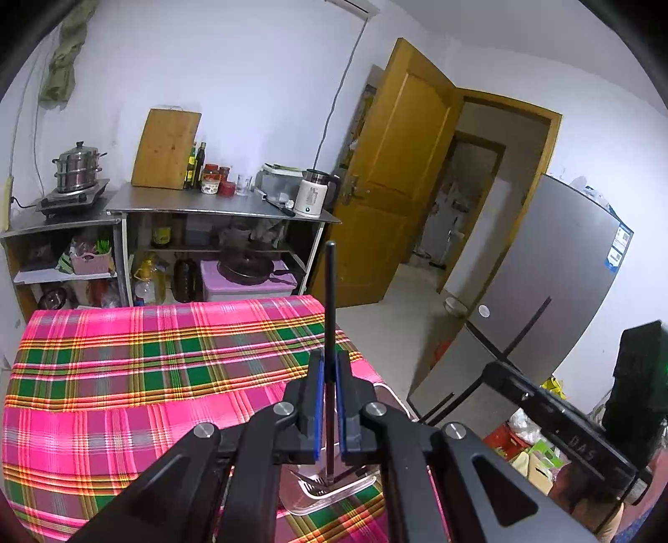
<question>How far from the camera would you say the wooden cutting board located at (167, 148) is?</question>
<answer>100.2 cm</answer>
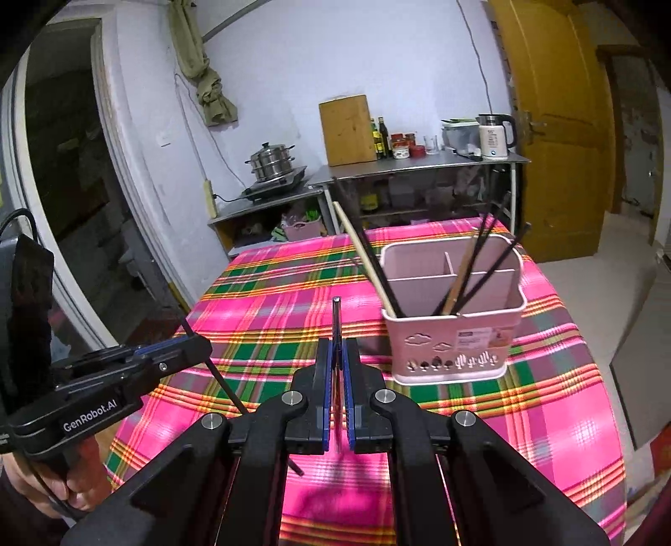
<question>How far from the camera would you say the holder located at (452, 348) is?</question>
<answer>24.5 cm</answer>
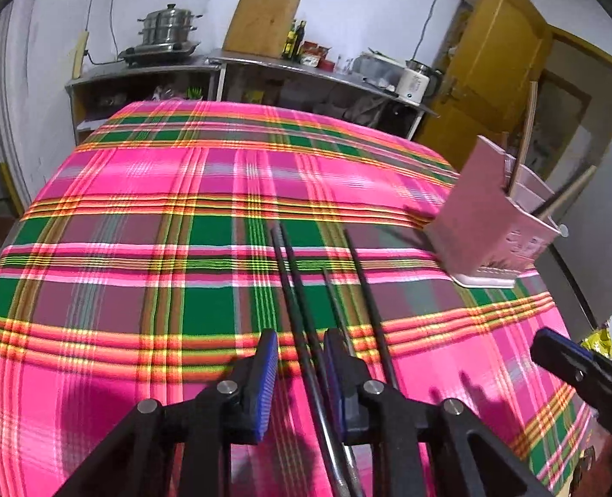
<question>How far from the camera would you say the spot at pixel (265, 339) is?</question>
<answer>11.2 cm</answer>
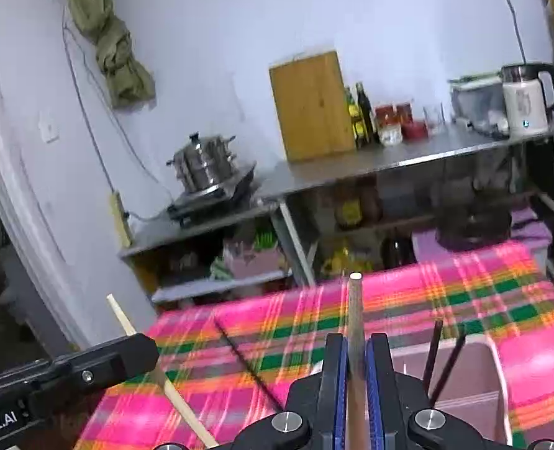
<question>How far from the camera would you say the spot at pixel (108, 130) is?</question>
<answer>161.7 cm</answer>
